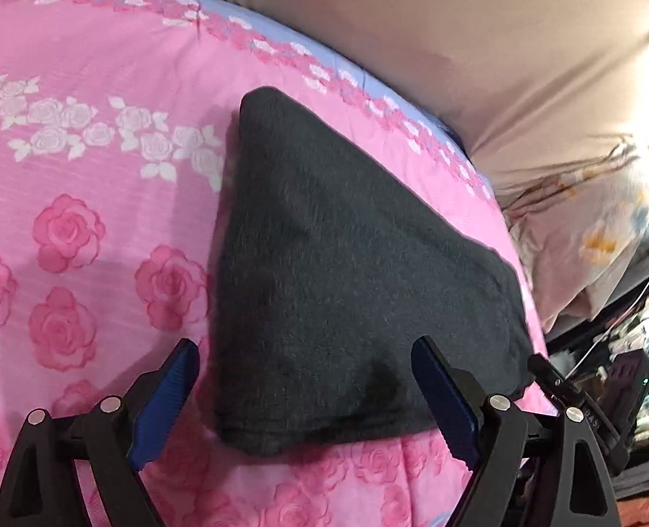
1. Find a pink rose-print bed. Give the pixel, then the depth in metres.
(65, 239), 0.092 meters
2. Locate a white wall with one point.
Not found
